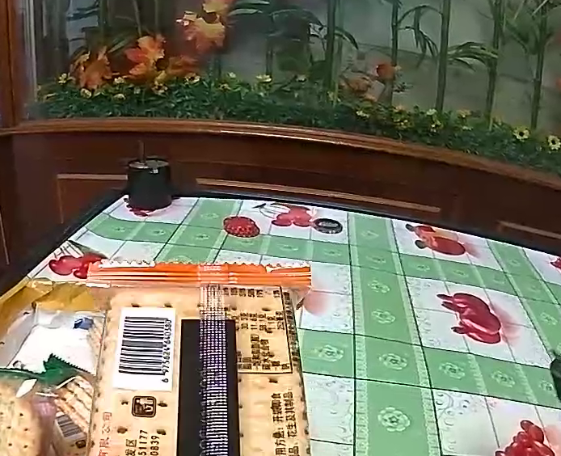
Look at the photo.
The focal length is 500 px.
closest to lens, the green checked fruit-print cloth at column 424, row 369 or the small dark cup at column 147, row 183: the green checked fruit-print cloth
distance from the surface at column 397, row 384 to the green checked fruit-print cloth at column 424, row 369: 35 mm
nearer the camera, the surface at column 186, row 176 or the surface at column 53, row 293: the surface at column 53, row 293
